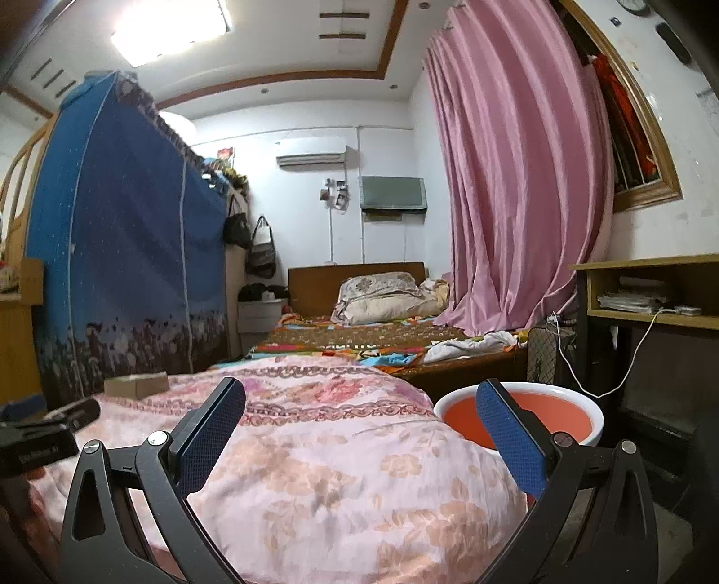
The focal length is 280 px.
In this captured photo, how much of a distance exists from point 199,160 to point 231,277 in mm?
1071

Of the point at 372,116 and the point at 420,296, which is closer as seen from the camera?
the point at 420,296

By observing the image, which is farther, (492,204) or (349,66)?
(349,66)

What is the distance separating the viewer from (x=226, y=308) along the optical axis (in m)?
2.057

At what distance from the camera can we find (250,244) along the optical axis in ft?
7.625

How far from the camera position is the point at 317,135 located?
9.311 feet

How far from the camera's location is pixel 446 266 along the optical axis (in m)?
2.510

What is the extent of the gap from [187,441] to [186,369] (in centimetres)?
150.3

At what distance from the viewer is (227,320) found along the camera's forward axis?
2022 millimetres

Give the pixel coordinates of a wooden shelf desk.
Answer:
(659, 264)

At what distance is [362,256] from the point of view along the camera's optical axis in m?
2.921

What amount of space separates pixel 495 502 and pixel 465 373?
2.623 feet

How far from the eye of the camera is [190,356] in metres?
1.314

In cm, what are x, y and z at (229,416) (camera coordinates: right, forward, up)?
(-4.8, 9.1, -4.4)

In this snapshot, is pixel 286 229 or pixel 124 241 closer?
pixel 124 241

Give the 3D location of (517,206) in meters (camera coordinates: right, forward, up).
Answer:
(0.839, 1.211, 0.489)

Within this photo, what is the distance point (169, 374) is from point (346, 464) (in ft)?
4.121

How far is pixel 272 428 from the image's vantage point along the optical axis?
0.284m

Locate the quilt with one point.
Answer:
(315,472)
